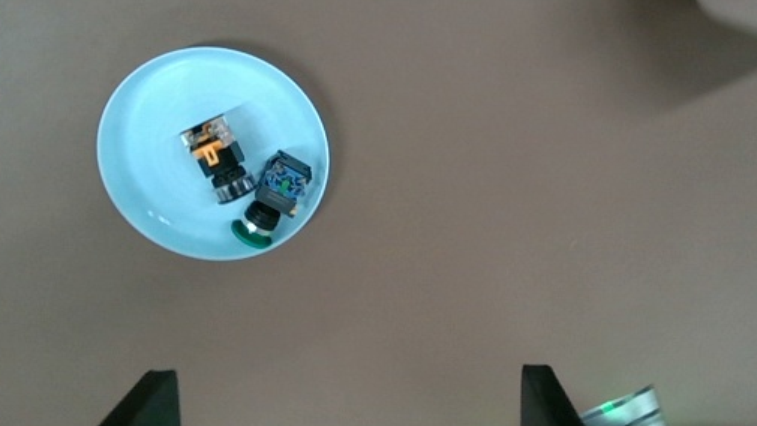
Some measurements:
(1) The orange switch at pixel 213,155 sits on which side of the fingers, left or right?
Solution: left
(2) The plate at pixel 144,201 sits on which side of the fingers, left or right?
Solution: left
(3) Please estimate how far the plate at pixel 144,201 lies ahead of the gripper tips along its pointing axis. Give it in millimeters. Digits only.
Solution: 329
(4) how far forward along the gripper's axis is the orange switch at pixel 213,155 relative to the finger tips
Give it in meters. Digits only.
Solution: 0.288
